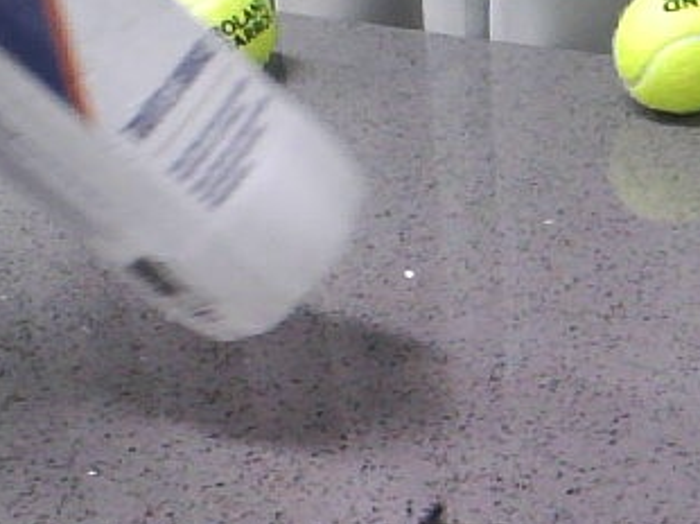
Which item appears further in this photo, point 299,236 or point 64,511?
point 64,511

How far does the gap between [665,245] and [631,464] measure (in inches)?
5.67

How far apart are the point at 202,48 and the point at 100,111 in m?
0.035

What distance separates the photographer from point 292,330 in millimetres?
443

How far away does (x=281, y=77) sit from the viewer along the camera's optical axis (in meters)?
0.673

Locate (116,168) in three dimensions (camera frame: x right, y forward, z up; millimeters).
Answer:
(-63, 309, 25)

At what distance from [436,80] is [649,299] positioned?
0.255m

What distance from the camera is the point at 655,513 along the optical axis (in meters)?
0.340

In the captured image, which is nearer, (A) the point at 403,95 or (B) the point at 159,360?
(B) the point at 159,360

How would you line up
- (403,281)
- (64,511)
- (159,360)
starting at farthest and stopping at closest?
(403,281)
(159,360)
(64,511)

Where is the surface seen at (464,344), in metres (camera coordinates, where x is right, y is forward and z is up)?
(0.044, 0.425, -0.032)

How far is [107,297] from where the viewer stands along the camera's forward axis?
0.478m

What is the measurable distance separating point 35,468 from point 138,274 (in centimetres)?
9.6

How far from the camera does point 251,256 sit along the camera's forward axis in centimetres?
32.2

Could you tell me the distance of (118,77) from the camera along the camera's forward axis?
30.3cm

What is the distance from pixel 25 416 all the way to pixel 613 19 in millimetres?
437

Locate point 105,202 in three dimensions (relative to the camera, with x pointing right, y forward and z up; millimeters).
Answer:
(-68, 315, 16)

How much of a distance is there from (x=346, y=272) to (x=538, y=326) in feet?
0.299

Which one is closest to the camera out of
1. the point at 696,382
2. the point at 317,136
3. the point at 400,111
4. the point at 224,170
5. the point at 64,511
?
the point at 224,170

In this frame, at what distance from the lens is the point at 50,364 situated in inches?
17.20

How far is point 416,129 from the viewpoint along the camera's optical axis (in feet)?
1.957

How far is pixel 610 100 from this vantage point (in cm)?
61.1

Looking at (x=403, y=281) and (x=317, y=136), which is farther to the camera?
(x=403, y=281)
